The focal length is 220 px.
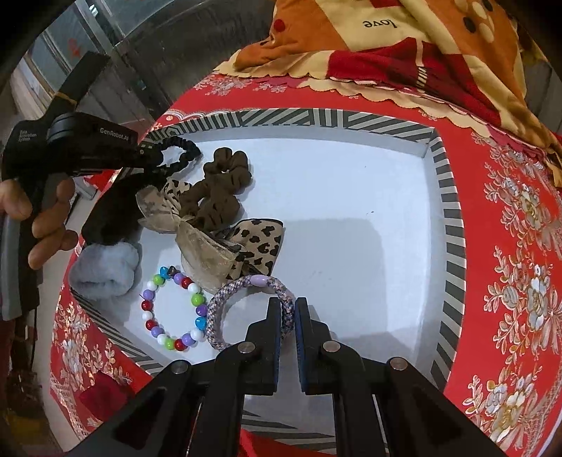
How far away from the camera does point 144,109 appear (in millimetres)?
758

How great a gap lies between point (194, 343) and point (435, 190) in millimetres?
213

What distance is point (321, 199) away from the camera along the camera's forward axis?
160mm

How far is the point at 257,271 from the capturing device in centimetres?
14.1

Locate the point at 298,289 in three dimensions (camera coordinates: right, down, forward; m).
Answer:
(0.010, 0.026, 0.139)

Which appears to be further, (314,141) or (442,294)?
(314,141)

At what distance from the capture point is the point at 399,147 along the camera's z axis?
158 mm

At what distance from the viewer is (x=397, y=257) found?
13.2 centimetres

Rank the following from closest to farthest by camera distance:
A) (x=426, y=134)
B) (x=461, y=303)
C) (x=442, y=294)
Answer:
(x=461, y=303)
(x=442, y=294)
(x=426, y=134)

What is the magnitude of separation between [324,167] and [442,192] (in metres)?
0.10

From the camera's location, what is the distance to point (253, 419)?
0.315 ft

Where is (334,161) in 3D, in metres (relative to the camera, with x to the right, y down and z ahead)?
(0.044, -0.075, 0.171)

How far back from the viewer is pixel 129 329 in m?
0.15

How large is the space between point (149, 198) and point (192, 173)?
65 millimetres

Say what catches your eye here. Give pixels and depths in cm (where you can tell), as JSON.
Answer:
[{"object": "grey fluffy band", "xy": [105, 271]}, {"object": "bead bracelet", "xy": [172, 313]}, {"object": "leopard bow", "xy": [218, 239], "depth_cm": 13.4}, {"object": "dark red scrunchie", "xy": [102, 397]}, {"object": "purple braided hair band", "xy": [221, 300]}, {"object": "black band", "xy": [116, 214]}]

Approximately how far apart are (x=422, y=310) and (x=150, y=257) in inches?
8.84

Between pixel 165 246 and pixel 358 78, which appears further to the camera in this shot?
pixel 358 78

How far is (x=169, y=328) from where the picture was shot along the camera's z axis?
146 millimetres
